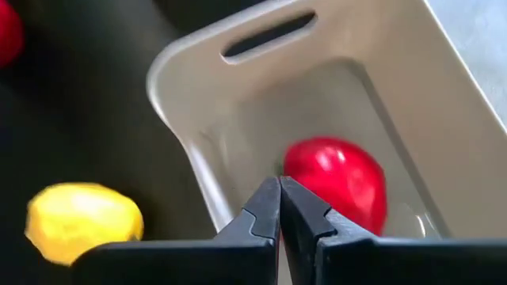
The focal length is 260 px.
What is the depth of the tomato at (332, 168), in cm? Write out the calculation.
True span ~ 5.6 cm
Endpoints: (295, 143), (386, 204)
Span in pixels = sqrt((386 - 295)**2 + (204 - 143)**2) = 110 px
Depth = focal length * true span / span in pixels = 260 * 5.6 / 110 = 13.2 cm
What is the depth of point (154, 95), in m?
0.121
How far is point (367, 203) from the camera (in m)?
0.125
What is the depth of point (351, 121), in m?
0.186
